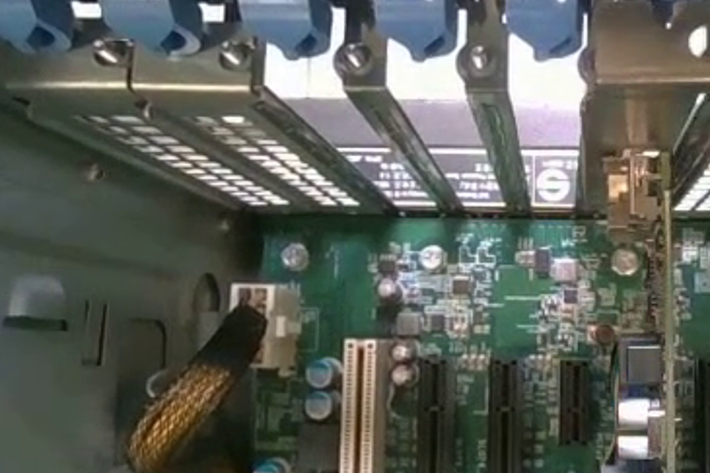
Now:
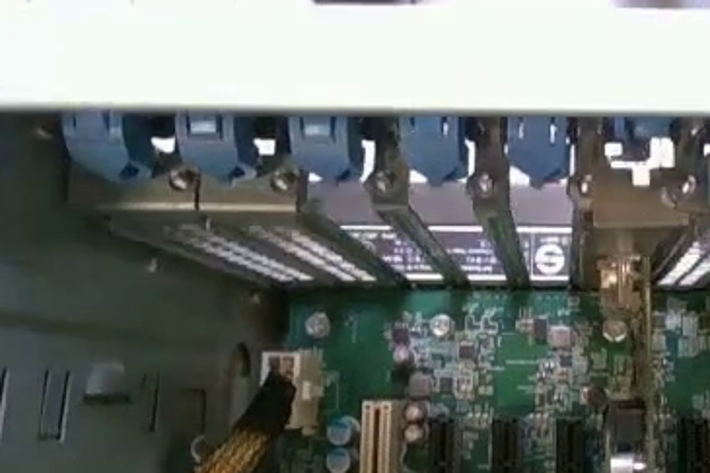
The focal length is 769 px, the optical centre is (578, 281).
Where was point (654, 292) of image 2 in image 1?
[668, 221]
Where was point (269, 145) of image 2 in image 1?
[217, 11]
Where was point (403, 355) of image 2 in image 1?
[390, 289]
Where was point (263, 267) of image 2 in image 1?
[228, 185]
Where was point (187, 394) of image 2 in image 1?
[142, 326]
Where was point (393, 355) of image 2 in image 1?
[379, 289]
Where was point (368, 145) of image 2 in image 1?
[337, 12]
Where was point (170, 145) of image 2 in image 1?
[93, 10]
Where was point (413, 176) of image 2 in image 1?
[391, 47]
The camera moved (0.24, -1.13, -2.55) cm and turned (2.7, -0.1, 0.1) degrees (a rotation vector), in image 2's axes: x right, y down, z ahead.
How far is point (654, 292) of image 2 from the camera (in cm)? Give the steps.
In image 1: (668, 221)
Lens distortion: small
Corrected for the turn = (668, 221) rotated by (-2.7, 0.1, -0.1) degrees = (669, 257)
Parallax in y = 257 - 292 = -35 px
Pixels from centre = 257 - 281 = -24 px
Depth = (focal length * move down - pixels from centre * move ahead) / parallax = (769 * (-1.13) - (-24) * (-2.55)) / (-35) = (-868.97 - 61.2) / (-35) = -930.17 / (-35) = 26.6 cm
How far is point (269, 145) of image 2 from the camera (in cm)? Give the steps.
In image 1: (217, 11)
Lens distortion: small
Corrected for the turn = (217, 11) rotated by (-2.7, 0.1, -0.1) degrees = (224, 52)
Parallax in y = 52 - 145 = -93 px
Pixels from centre = 52 - 281 = -229 px
Depth = (focal length * move down - pixels from centre * move ahead) / parallax = (769 * (-1.13) - (-229) * (-2.55)) / (-93) = (-868.97 - 583.95) / (-93) = -1452.92 / (-93) = 15.6 cm
